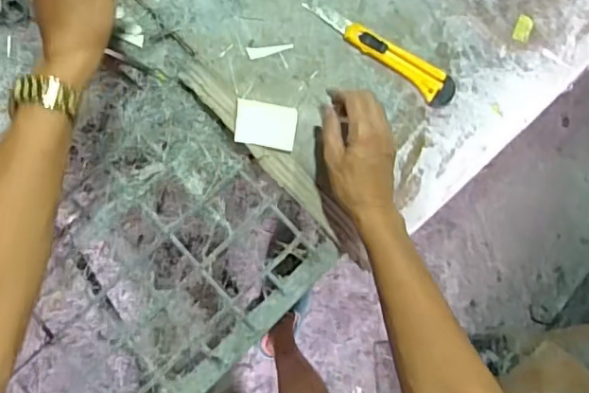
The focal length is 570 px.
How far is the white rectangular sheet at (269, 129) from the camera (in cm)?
65.4
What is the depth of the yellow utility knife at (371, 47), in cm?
68.0
